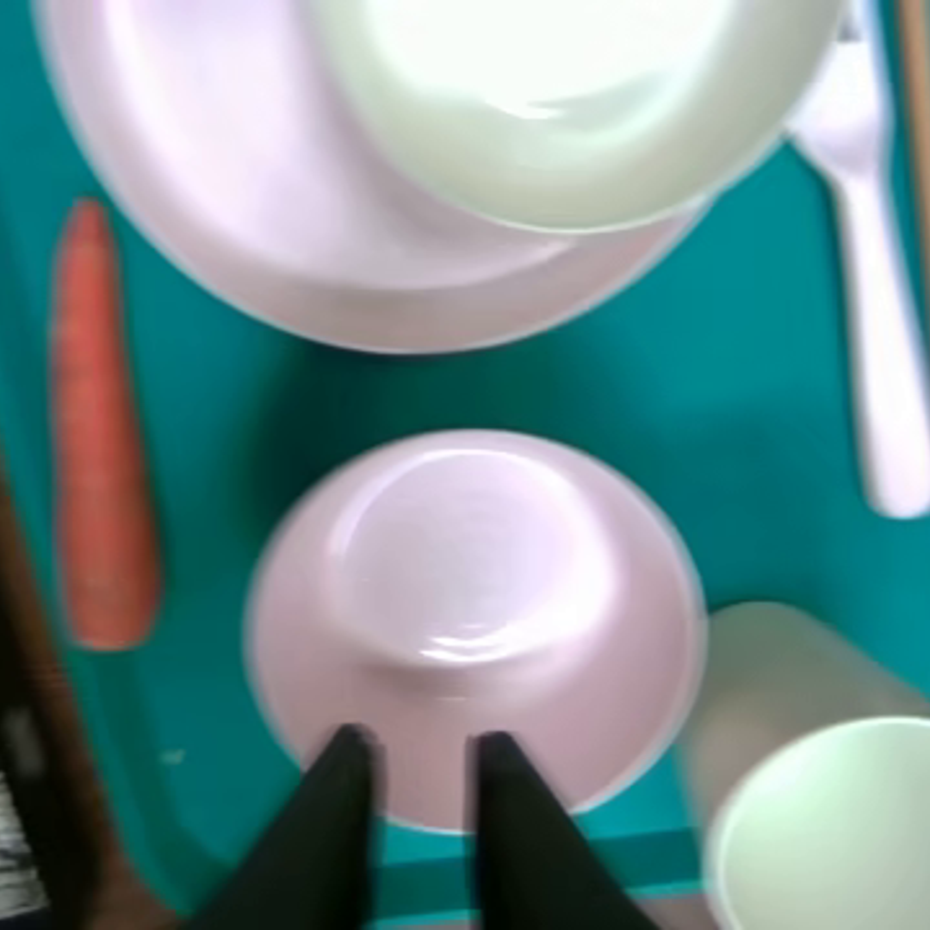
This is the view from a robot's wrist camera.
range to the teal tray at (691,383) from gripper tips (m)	0.183
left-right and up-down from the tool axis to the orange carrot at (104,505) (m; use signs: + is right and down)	(-0.092, 0.043)
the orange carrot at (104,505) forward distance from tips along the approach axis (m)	0.140
